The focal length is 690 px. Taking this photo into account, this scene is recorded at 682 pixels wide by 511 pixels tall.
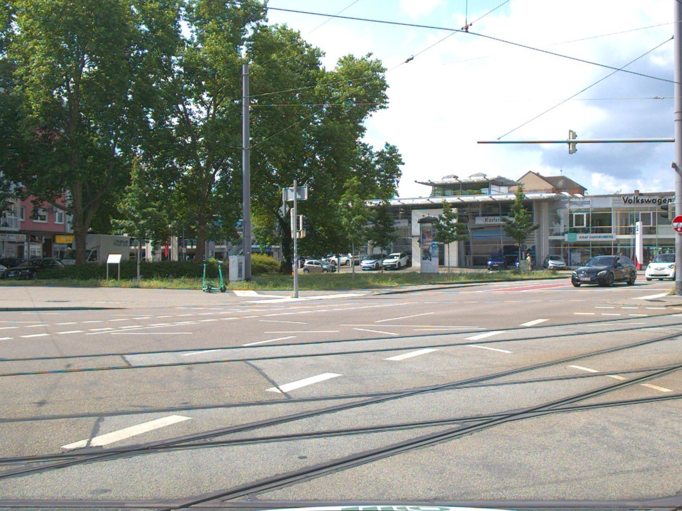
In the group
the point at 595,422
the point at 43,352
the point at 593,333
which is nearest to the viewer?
the point at 595,422

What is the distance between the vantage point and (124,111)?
40.7 meters

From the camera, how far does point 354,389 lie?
7870mm

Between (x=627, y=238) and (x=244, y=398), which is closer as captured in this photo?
(x=244, y=398)

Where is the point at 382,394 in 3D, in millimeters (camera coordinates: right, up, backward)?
(467, -1467, -7648)

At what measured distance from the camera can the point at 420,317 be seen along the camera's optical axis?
54.5 ft

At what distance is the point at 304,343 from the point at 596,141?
717 inches

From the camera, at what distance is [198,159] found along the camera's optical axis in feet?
166

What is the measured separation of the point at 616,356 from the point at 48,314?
1579 cm

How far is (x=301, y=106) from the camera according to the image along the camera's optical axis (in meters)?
45.9

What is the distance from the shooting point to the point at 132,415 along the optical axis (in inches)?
266

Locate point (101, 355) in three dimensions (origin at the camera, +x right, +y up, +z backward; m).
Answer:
(-3.87, -1.54, -11.21)

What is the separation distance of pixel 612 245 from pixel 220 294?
176 feet

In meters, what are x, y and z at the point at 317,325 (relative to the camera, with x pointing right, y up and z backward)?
(-0.51, -1.48, -15.34)

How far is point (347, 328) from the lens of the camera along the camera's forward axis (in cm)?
1440

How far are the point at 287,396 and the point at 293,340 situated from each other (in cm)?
488

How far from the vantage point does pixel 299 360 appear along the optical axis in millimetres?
10155

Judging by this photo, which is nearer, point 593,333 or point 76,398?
point 76,398

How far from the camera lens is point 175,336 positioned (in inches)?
528

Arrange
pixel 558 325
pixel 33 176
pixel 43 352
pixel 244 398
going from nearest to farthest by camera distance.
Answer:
1. pixel 244 398
2. pixel 43 352
3. pixel 558 325
4. pixel 33 176

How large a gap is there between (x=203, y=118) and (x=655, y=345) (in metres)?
41.7

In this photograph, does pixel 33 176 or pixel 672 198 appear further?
pixel 672 198

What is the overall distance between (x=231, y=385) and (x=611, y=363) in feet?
17.2
